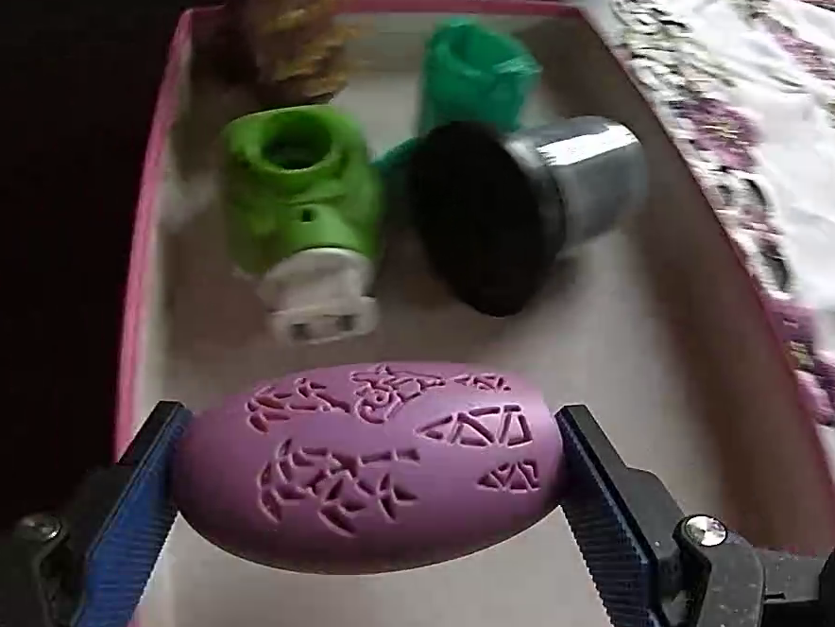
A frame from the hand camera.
which way does the green toy need to move to get to the dark lidded cup? left or right?
right
From the camera's view, does the pink-rimmed tray at x=705, y=198 sit to the right or to the left of the dark lidded cup?
right
Is the green toy thinner than 1.1 inches across? Answer yes or no.
no
